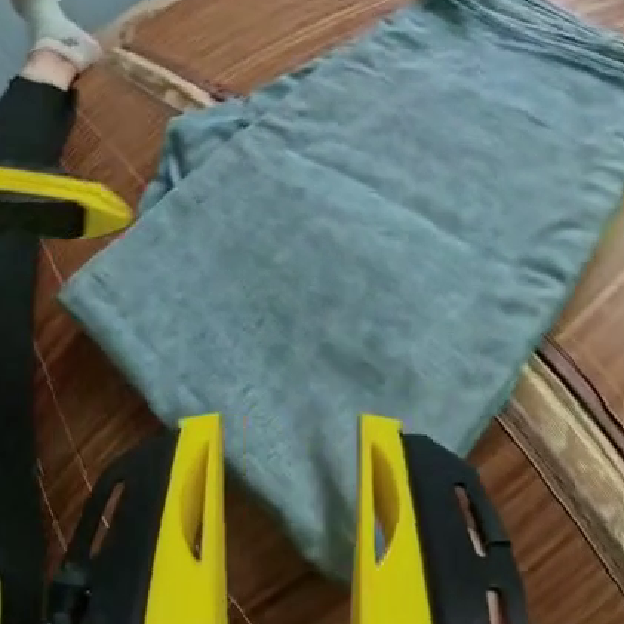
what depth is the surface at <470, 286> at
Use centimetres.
29.4 cm
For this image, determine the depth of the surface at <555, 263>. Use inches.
11.4 in
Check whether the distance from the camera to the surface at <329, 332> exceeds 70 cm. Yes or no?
No
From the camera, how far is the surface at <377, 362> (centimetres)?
28.1 cm
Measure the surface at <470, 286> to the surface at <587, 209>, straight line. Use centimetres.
13.5 cm
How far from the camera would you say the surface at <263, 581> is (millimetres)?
253 mm
